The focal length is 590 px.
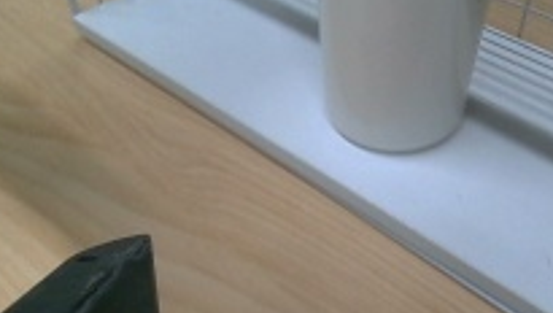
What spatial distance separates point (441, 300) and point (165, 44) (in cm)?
20.5

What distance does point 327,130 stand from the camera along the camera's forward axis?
10.77 inches

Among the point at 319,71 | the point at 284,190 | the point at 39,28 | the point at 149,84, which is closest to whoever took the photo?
the point at 284,190

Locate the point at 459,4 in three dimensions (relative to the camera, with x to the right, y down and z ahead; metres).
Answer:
(0.066, -0.054, 0.208)

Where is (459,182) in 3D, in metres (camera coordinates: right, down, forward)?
(0.078, 0.011, 0.243)

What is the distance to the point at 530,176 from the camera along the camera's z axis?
0.242 m

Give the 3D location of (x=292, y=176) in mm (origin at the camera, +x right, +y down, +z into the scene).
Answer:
(8, 10, 276)

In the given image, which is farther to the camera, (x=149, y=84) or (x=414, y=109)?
(x=149, y=84)

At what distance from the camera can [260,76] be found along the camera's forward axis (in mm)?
308

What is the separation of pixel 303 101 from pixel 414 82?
74mm

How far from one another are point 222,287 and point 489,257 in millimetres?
105

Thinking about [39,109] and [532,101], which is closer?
[532,101]

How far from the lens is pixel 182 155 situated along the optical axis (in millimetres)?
293

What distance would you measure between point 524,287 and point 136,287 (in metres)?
0.162

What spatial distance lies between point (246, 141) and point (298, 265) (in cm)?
8.1

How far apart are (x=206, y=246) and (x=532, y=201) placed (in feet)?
0.451

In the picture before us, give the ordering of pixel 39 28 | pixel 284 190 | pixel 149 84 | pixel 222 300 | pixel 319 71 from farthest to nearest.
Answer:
1. pixel 39 28
2. pixel 149 84
3. pixel 319 71
4. pixel 284 190
5. pixel 222 300

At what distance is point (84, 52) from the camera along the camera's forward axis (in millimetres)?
365

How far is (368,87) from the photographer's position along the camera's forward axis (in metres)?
0.235

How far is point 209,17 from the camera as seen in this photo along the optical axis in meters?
0.354

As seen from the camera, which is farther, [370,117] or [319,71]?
[319,71]

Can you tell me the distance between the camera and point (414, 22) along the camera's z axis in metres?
0.211

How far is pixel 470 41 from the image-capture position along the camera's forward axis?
0.744 feet
